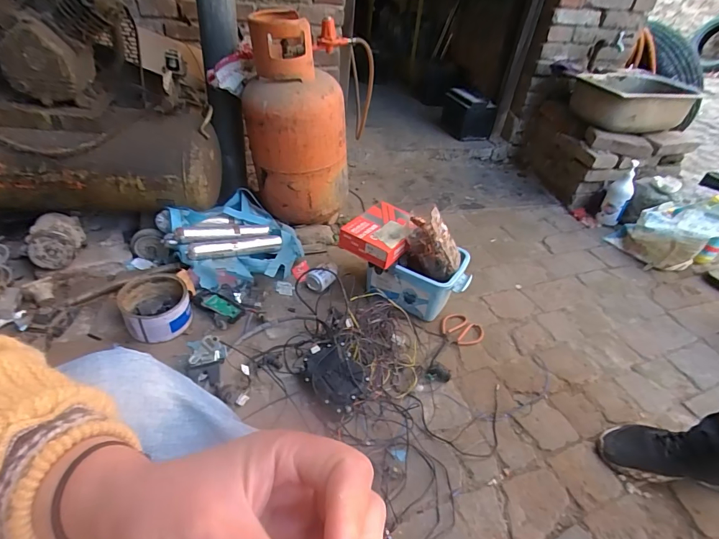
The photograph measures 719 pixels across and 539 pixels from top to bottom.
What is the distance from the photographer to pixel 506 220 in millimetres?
1595

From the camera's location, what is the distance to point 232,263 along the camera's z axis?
1.124m

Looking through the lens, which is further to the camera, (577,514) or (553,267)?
(553,267)

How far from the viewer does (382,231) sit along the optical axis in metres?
1.045

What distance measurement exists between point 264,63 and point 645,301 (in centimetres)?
133.6

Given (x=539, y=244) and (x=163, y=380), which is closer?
(x=163, y=380)

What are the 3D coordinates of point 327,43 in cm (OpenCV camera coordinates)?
(-9.1, -64.9, 116.4)

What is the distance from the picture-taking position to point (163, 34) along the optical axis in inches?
50.57

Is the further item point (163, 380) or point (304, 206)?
point (304, 206)

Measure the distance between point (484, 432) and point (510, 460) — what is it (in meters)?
0.069

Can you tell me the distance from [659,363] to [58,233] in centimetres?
159.4

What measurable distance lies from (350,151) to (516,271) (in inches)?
33.53

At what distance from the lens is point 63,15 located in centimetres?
89.1

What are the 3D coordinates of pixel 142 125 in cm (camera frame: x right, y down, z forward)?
(-56.1, -37.4, 104.8)

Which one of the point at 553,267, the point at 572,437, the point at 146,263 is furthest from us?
the point at 553,267

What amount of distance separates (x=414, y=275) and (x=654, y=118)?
1.246 meters

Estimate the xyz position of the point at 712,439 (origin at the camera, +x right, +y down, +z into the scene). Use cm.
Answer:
(64.8, 31.2, 74.4)

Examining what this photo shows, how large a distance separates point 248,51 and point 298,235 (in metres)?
0.549

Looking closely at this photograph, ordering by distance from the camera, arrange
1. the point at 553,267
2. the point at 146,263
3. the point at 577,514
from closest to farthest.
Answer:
1. the point at 577,514
2. the point at 146,263
3. the point at 553,267

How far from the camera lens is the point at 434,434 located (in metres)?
0.840

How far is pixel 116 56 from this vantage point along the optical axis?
44.01 inches

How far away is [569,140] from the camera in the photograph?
165.6 cm

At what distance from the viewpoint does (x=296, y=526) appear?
0.612 feet
